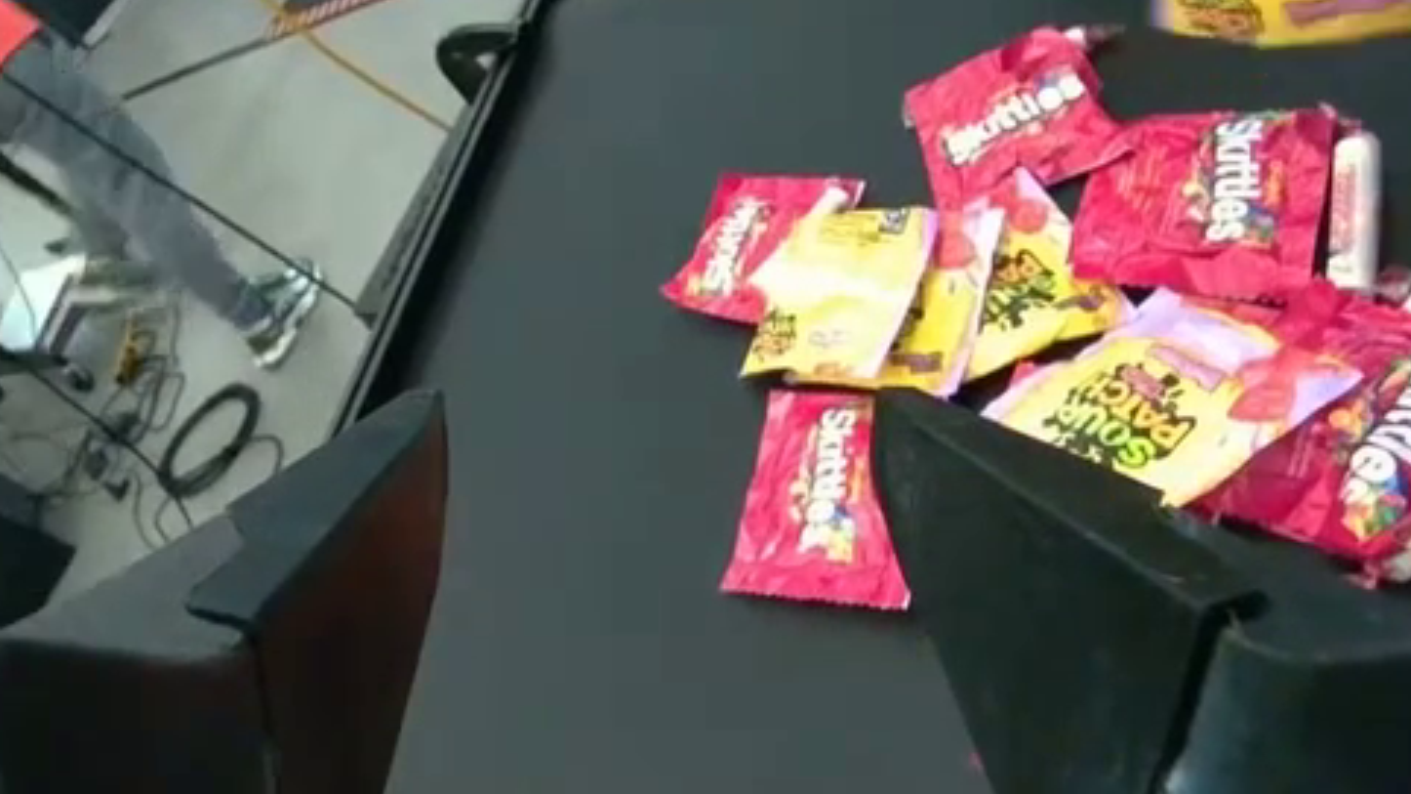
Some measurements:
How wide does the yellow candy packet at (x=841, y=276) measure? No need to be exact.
66 mm.

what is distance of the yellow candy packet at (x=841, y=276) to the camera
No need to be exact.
379 mm.

